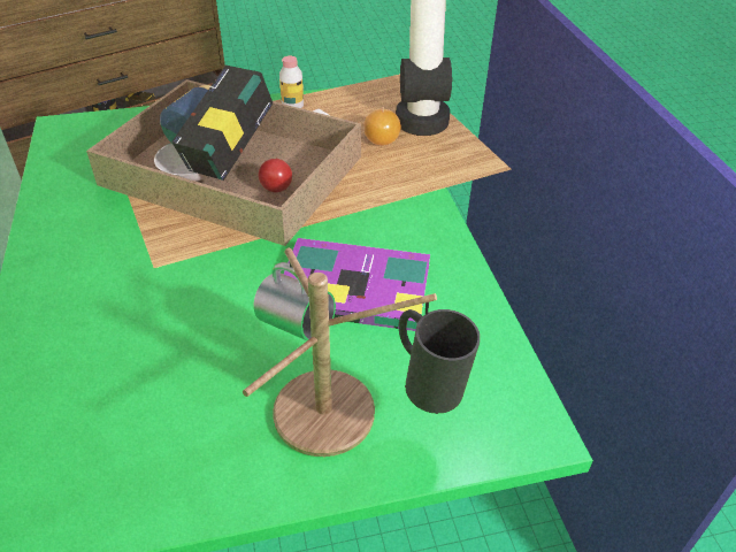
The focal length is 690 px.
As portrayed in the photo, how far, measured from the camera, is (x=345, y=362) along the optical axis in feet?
3.184

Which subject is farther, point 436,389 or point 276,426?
point 276,426

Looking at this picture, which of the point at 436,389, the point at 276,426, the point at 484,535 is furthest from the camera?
the point at 484,535

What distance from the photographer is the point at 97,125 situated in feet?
4.680

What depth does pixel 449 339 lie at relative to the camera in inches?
31.32

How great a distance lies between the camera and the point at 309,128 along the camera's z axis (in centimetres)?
135.5

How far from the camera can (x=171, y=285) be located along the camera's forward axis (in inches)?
42.53

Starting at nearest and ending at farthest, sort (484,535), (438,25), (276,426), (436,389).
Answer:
1. (436,389)
2. (276,426)
3. (438,25)
4. (484,535)

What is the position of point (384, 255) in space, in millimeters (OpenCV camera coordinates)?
(27, -32, 1106)

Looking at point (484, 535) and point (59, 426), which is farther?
point (484, 535)

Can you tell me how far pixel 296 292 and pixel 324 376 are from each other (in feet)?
0.368

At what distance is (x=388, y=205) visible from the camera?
124.1 cm

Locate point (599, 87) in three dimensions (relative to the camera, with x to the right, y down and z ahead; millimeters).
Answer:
(395, -320, 1169)

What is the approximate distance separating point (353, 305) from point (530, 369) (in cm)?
27.2

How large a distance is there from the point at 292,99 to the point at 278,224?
1.475ft

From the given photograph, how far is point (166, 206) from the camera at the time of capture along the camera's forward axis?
1224mm

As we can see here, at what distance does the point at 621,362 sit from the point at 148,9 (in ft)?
6.122

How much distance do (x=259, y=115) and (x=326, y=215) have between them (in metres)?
0.231

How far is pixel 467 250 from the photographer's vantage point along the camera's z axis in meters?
1.153

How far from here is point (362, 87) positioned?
156.2 cm

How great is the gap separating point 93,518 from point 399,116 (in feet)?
3.113

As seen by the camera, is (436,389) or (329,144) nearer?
(436,389)

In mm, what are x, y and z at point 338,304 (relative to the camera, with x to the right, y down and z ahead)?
(-44, 42, 1024)
